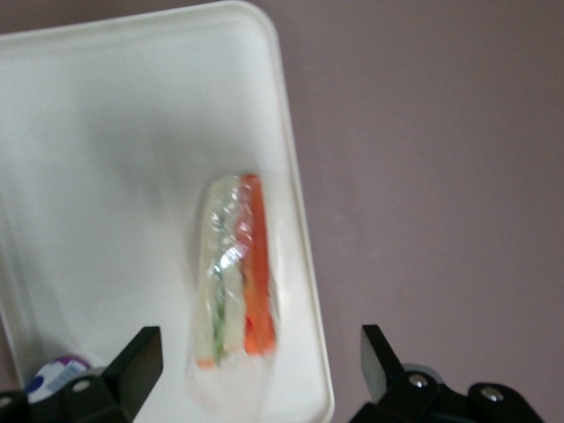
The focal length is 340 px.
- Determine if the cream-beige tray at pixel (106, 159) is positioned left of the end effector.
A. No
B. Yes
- B
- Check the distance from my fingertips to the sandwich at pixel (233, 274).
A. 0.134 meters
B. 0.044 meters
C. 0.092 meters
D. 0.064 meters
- A
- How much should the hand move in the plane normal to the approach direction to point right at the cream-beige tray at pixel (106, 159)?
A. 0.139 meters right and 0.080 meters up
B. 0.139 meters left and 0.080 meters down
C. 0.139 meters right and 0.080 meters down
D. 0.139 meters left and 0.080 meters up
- D
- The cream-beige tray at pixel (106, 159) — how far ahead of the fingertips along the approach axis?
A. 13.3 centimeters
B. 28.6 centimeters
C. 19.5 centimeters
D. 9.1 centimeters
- A
